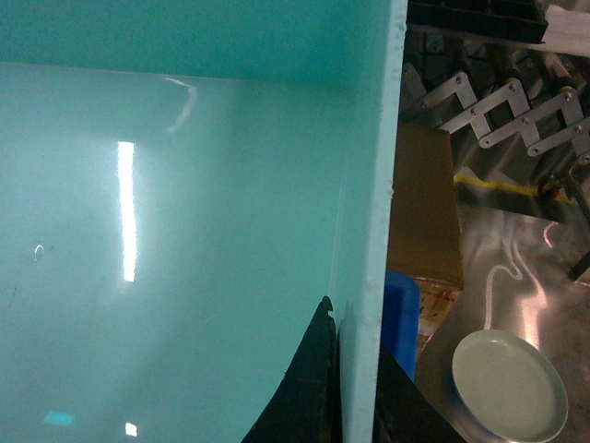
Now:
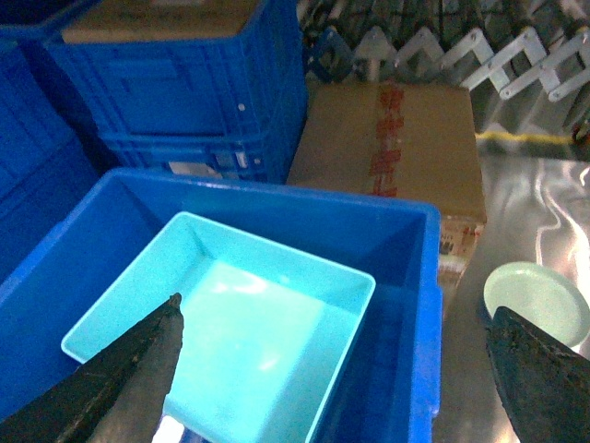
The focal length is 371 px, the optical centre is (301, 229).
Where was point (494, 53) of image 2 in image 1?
[478, 99]
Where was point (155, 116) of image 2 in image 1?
hidden
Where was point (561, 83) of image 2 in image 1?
[541, 139]
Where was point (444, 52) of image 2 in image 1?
[427, 91]
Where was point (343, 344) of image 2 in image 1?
out of view
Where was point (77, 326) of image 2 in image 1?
out of view
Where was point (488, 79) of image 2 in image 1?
[469, 125]
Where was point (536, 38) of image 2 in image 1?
[520, 90]
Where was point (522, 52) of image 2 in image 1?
[506, 102]
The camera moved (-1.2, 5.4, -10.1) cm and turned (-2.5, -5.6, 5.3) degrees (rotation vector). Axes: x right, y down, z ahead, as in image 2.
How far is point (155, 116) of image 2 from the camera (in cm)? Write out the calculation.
Match in image 1: hidden, so can't triangulate
Estimated depth ≈ 61.8 cm
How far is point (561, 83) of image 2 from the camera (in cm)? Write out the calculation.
Match in image 1: (541, 139)
Lens distortion: small
Corrected for the turn = (541, 139) rotated by (2.5, 5.6, -5.3) degrees = (589, 89)
Shift in x = 589 - 561 = 28 px
Pixels from centre = 589 - 301 = 288 px
Depth = (focal length · move right - pixels from centre · move ahead) / shift = (371 · (-1.2) - 288 · (-10.1)) / 28 = (-445.2 - (-2908.8)) / 28 = 2463.6 / 28 = 88.0 cm
